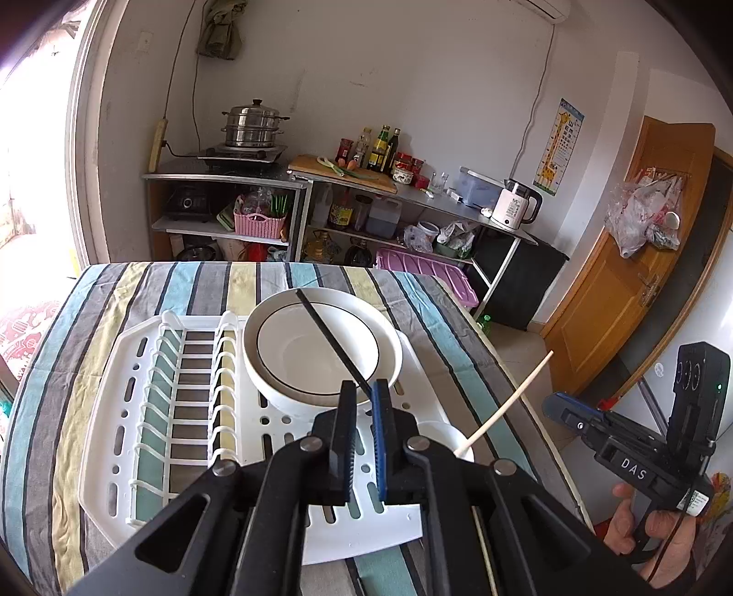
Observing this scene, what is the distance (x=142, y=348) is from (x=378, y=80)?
1507 millimetres

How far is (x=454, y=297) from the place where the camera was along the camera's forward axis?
1.821 ft

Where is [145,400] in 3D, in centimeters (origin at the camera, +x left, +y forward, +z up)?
(22.5, 21.9, -8.9)

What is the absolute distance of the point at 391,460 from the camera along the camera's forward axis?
0.248 ft

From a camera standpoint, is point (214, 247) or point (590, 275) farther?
point (590, 275)

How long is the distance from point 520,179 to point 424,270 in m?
0.903

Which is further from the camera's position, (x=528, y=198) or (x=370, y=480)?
(x=528, y=198)

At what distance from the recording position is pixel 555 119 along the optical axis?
1.128m

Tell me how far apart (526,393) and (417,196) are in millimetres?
1235

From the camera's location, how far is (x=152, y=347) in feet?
0.894

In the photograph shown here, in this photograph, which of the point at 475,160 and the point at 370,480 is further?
the point at 475,160

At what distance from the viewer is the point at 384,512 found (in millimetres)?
210

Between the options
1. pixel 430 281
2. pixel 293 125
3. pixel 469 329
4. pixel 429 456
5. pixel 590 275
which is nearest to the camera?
pixel 429 456

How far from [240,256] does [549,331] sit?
221.4cm

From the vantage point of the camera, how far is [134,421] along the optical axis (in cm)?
19.9

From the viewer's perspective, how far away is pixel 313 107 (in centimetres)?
113.5

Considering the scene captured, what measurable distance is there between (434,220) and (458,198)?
9.85 inches

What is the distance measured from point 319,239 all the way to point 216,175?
654mm

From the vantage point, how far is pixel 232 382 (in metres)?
0.275

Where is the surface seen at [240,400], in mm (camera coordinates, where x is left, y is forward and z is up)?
(127, 266, -89)

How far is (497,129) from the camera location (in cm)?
121.8

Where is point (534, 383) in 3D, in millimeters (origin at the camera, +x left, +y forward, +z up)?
(-1074, 1481, -423)

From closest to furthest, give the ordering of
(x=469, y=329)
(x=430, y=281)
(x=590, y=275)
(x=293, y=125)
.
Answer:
(x=469, y=329) < (x=430, y=281) < (x=293, y=125) < (x=590, y=275)
